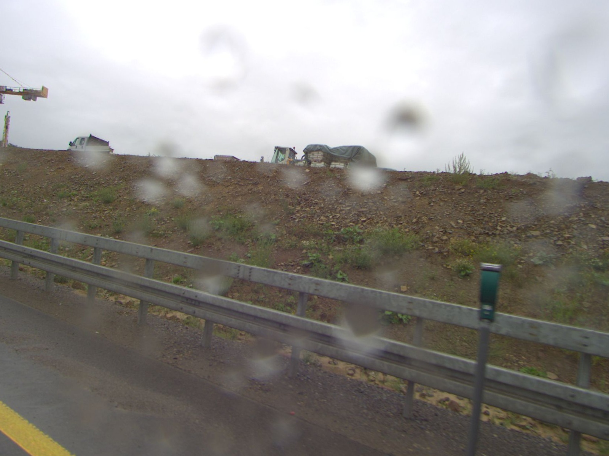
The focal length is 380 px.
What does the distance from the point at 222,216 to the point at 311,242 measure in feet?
14.4

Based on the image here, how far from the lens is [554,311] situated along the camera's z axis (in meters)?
6.19

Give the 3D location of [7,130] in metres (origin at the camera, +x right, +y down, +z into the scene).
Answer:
(-53.38, -16.81, 65.24)

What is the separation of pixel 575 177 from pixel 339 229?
818 centimetres

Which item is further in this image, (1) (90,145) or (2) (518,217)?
(1) (90,145)

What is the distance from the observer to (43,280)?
7931 millimetres

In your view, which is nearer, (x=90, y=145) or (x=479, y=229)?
(x=479, y=229)

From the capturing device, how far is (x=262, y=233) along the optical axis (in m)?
11.1

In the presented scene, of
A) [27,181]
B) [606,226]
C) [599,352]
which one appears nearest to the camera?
[599,352]

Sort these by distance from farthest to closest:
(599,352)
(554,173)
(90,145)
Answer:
1. (90,145)
2. (554,173)
3. (599,352)

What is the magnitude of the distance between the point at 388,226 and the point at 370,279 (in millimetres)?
2685

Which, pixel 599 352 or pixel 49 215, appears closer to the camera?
pixel 599 352

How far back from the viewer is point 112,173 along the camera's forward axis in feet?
64.6

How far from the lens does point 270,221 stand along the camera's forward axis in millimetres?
12369

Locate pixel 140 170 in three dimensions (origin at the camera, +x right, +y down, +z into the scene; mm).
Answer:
(-8443, -2863, 19021)

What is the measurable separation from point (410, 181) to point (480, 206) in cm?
298

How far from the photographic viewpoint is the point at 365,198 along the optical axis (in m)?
12.7

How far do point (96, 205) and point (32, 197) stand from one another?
185 inches

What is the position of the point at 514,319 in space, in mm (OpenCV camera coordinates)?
(1761, 742, 3235)

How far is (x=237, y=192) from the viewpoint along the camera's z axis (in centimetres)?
1528

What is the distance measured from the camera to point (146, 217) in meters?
12.6

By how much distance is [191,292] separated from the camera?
8.52m

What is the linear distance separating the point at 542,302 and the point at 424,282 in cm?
215
